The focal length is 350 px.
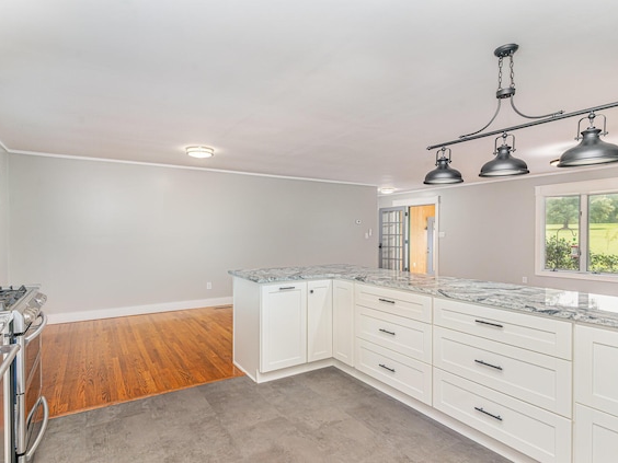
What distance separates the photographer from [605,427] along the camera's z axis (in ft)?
5.27

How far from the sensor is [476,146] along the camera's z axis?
4.25m

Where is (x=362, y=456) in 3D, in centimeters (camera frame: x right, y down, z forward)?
(30, 128, 199)

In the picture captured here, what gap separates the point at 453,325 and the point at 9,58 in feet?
10.5

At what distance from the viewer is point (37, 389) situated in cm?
211

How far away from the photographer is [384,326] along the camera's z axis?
2706 mm

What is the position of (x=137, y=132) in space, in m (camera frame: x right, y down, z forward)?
(-1.81, -1.04, 3.59)

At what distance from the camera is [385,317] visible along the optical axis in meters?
2.70

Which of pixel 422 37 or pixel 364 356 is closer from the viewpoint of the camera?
pixel 422 37

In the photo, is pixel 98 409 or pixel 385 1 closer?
pixel 385 1

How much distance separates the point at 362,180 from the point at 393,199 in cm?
257

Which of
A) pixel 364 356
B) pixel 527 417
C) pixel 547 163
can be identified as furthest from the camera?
pixel 547 163

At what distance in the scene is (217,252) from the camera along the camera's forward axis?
230 inches

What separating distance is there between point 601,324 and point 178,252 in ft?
16.8

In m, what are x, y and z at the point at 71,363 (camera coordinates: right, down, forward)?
(-2.30, 1.28, 3.27)

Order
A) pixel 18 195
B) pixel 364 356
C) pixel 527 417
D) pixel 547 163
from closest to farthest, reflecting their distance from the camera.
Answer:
pixel 527 417, pixel 364 356, pixel 18 195, pixel 547 163

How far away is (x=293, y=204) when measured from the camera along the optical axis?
6.74m

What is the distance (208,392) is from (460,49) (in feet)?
9.66

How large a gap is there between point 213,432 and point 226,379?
82 cm

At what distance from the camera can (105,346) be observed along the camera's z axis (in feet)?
12.4

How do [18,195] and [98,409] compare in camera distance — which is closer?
[98,409]

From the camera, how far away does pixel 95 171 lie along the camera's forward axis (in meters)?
4.79

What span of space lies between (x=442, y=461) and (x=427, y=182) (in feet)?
6.25
